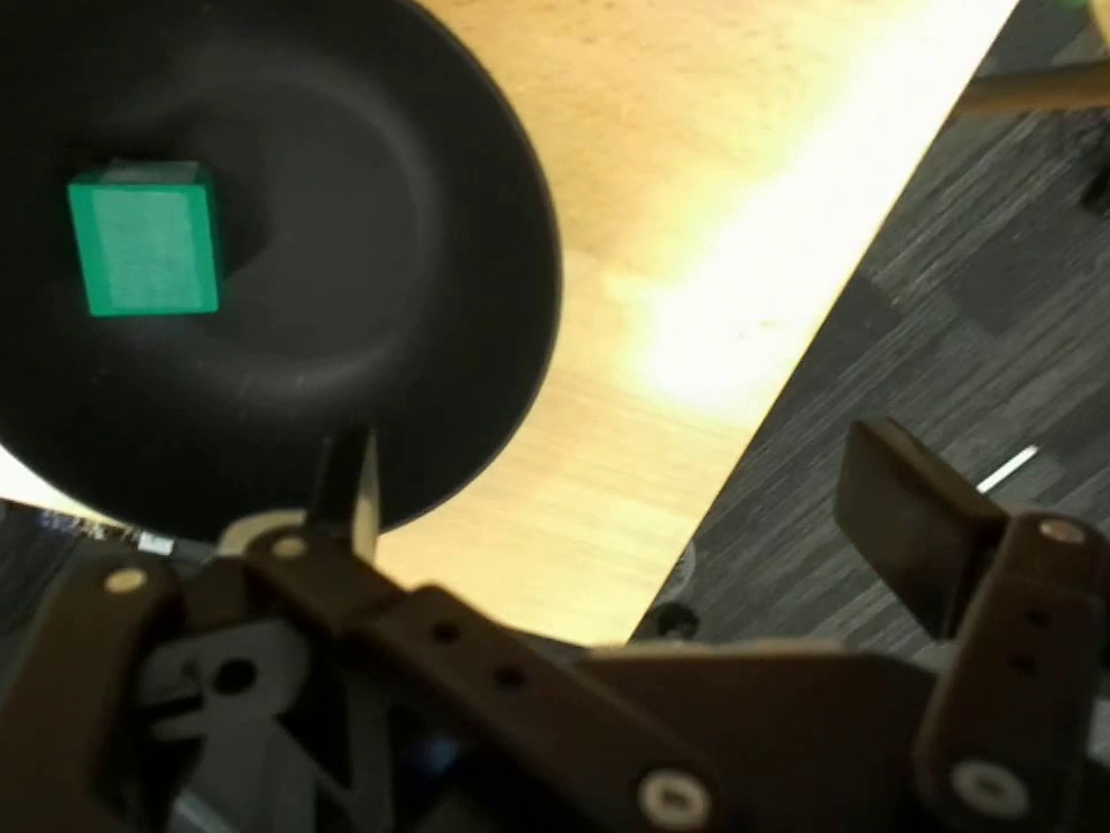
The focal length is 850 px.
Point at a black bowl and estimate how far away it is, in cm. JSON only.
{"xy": [318, 244], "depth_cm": 28.2}
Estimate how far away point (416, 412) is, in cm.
28.2
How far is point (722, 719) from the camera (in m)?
0.085
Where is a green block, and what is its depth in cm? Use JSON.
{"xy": [152, 244], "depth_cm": 25.0}
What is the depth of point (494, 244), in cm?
25.3
